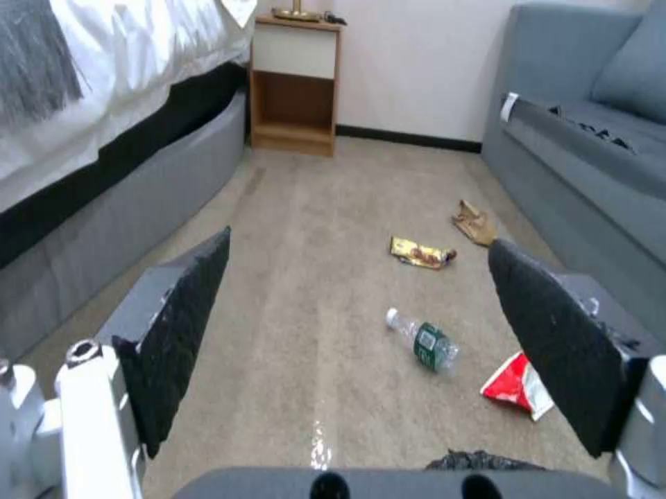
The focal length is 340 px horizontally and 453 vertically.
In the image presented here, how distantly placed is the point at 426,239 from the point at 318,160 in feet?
2.163

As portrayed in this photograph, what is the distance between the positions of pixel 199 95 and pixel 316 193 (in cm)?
48.6

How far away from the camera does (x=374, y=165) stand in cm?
160.8

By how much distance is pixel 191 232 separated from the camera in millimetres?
1028

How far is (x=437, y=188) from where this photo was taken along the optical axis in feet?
4.837

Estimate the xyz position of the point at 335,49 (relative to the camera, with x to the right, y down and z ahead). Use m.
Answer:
(0.005, -0.649, 1.474)

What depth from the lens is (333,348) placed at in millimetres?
741

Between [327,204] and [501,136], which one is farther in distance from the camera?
[501,136]

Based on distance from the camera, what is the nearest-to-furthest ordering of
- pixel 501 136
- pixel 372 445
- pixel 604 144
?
pixel 372 445
pixel 604 144
pixel 501 136

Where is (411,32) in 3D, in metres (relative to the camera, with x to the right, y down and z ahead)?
(0.393, -0.824, 1.721)

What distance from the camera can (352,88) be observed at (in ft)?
6.019

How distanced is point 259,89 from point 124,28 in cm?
102.1

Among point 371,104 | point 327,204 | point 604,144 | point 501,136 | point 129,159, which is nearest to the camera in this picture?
point 129,159

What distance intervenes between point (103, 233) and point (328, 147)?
1.055 m

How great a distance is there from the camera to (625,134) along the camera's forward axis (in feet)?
3.250

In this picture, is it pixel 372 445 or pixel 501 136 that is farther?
pixel 501 136

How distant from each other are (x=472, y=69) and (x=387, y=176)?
71.7 centimetres

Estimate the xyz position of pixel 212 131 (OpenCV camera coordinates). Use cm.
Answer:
(-41.8, -30.2, 116.5)

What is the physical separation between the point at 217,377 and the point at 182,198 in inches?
21.19

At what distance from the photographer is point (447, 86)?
5.937 ft

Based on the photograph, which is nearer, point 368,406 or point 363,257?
point 368,406

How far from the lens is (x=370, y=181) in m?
1.458

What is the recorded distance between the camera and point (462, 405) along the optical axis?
2.168 feet
